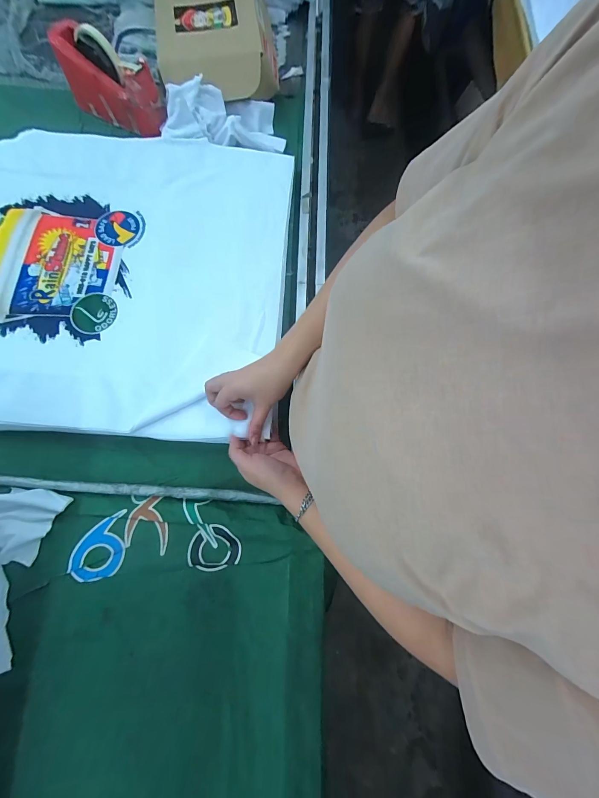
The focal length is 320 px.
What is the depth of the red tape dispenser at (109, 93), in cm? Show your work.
Edges: (47, 35), (166, 117)
Real size ≈ 27.6 cm
Size in the image = √((166 − 47)² + (117 − 35)²) = 145 px
Depth = focal length × real size ÷ size in the image = 320 × 27.6 ÷ 145 = 60.9 cm
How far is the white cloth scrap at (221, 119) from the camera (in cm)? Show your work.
Edges: (163, 126), (285, 142)
Real size ≈ 24.3 cm
Size in the image = √((285 − 163)² + (142 − 126)²) = 123 px
Depth = focal length × real size ÷ size in the image = 320 × 24.3 ÷ 123 = 63.2 cm
